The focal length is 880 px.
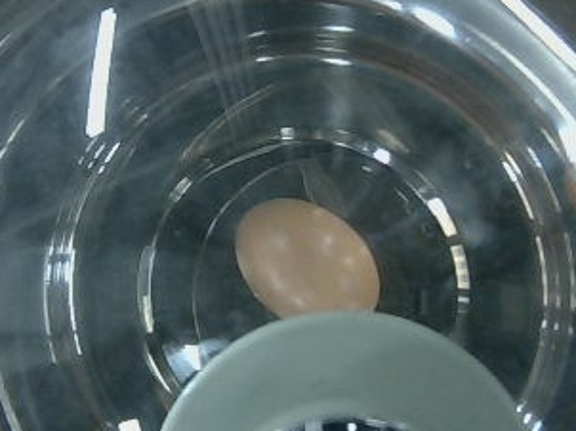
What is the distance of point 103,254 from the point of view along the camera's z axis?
0.923ft

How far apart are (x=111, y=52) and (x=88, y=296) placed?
86mm

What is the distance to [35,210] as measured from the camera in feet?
0.833

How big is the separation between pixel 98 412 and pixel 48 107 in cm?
9.8

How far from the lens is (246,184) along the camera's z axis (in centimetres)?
29.9

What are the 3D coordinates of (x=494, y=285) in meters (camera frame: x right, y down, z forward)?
(0.066, 0.022, 0.282)

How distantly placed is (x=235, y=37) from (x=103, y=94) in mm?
39

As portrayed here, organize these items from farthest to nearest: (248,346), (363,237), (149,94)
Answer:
(363,237)
(149,94)
(248,346)

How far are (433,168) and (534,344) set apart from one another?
6.3 centimetres

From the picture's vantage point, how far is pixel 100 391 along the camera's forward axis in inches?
10.90

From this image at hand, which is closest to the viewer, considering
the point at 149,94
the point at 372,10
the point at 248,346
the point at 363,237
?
the point at 248,346

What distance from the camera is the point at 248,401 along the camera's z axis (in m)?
0.158

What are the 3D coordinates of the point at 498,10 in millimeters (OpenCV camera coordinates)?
(52, -50, 217)

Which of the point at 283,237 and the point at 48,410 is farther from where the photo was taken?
the point at 283,237

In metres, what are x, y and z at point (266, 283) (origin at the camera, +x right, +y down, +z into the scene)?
(-0.008, 0.023, 0.302)

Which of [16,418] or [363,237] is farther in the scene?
[363,237]

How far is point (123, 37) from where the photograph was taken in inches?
8.97

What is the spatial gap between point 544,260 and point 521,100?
0.056 meters

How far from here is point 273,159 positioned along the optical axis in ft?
0.961

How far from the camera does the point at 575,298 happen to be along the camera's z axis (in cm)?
26.4

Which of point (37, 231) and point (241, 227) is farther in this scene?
point (241, 227)

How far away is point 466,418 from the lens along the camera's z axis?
157 millimetres
